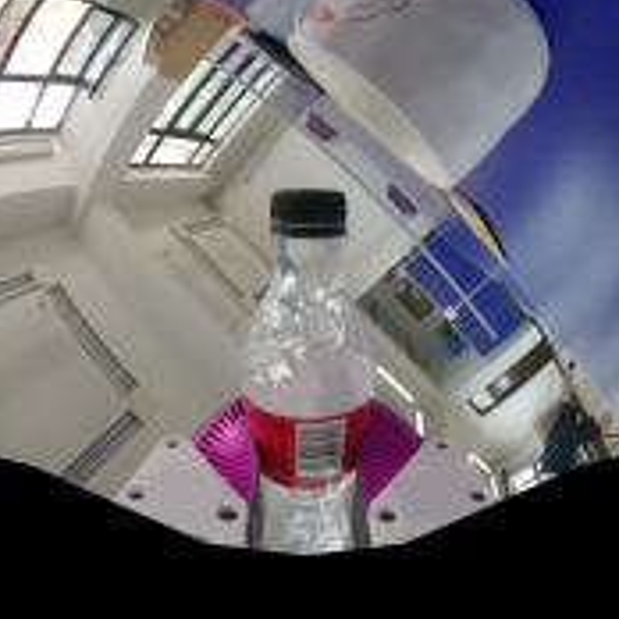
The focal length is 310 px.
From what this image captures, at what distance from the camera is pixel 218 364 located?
3264 mm

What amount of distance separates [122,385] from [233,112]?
16.814ft

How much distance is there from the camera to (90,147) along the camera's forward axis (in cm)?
256.2

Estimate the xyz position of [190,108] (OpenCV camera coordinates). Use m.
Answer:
(-1.895, -3.101, 3.872)

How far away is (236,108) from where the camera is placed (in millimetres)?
4854

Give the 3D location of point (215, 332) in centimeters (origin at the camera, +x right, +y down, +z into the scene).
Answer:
(-102.7, 26.8, 330.5)

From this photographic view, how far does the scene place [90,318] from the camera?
2.739 meters

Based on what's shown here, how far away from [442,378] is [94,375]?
26.171 feet

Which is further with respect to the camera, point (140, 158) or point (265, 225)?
point (265, 225)

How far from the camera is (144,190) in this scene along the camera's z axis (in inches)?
168.61

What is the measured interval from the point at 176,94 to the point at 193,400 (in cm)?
408.8

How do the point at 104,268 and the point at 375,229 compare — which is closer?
the point at 104,268

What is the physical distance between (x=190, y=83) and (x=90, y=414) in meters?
4.387

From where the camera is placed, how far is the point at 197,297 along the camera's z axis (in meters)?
4.429

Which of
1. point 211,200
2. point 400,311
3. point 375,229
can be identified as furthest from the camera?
point 400,311

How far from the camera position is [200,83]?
3.474 metres

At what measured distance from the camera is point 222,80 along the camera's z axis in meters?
3.794

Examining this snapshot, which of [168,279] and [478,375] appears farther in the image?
[478,375]

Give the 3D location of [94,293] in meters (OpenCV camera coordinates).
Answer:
(-2.481, -0.109, 2.963)

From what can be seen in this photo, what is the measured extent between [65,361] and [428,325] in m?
8.950

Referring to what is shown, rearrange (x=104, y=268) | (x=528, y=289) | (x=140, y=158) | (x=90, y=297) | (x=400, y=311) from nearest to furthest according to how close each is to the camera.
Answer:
(x=528, y=289), (x=90, y=297), (x=104, y=268), (x=140, y=158), (x=400, y=311)

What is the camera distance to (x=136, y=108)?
7.745ft

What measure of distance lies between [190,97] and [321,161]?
10.106 ft
